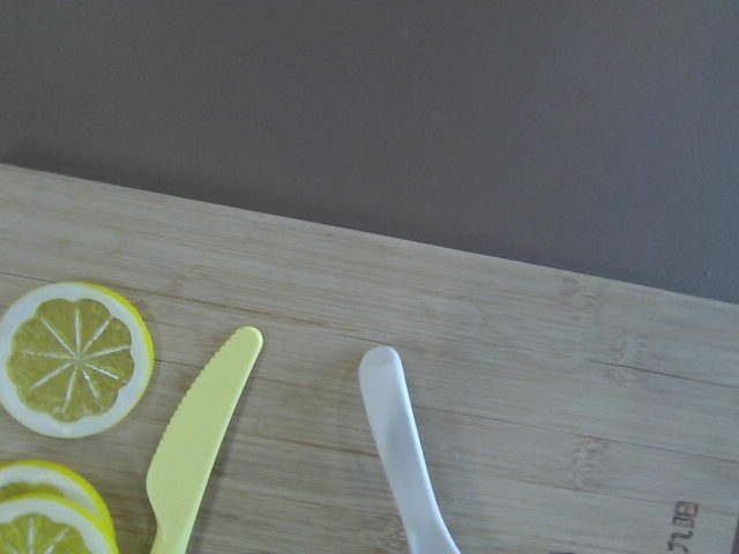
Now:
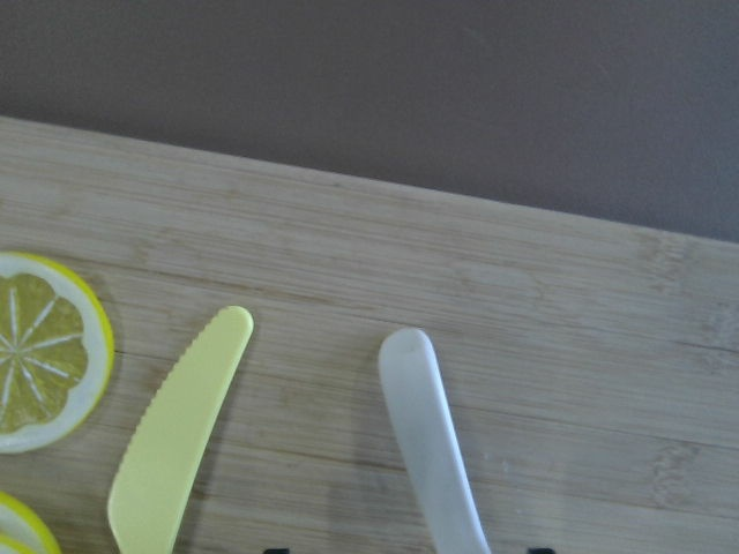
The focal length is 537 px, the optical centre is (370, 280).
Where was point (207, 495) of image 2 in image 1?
[223, 473]
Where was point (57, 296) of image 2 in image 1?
[111, 316]
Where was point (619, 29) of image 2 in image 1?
[553, 114]
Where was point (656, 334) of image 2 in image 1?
[575, 353]
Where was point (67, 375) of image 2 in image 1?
[117, 378]
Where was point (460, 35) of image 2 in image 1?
[428, 117]
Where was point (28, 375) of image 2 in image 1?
[87, 377]
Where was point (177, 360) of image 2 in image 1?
[203, 367]
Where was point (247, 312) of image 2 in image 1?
[258, 331]
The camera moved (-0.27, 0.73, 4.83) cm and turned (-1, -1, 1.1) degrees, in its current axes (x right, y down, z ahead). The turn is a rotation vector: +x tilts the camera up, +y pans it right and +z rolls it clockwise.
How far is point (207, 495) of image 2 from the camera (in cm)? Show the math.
Match in image 1: (223, 473)
Lens distortion: small
Corrected for the turn = (223, 473) rotated by (1, 1, -1.1) degrees = (237, 464)
Shift in y = 464 − 495 = -31 px
Pixels from centre = 464 − 280 = 184 px
Depth = (focal length × move down − pixels from centre × move ahead) / shift = (537 × 0.73 − 184 × 4.83) / (-31) = (392.01 − 888.72) / (-31) = -496.71 / (-31) = 16.0 cm
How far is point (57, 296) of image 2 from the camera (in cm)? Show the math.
Match in image 1: (111, 316)
Lens distortion: small
Corrected for the turn = (111, 316) rotated by (1, 1, -1.1) degrees = (123, 311)
Shift in x = 123 − 57 = 66 px
Pixels from centre = 123 − 370 = -247 px
Depth = (focal length × move right − pixels from centre × move ahead) / shift = (537 × (-0.27) − (-247) × 4.83) / 66 = (-144.99 − (-1193.01)) / 66 = 1048.02 / 66 = 15.9 cm
